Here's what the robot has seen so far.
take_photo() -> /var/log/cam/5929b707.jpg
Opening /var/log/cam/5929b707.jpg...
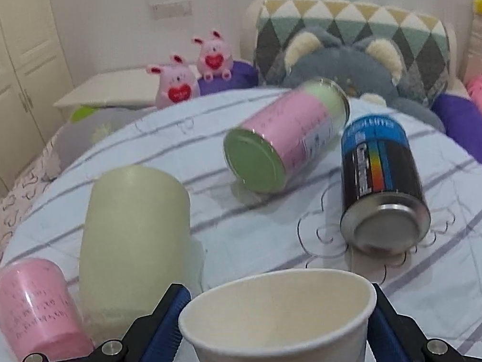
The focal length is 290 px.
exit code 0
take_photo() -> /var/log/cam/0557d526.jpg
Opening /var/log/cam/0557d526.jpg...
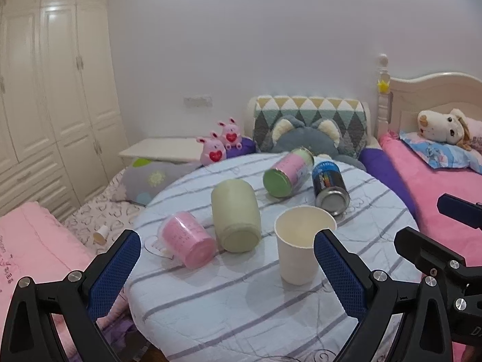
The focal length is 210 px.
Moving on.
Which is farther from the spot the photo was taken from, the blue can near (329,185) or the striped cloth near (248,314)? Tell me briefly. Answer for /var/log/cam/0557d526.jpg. It's the blue can.
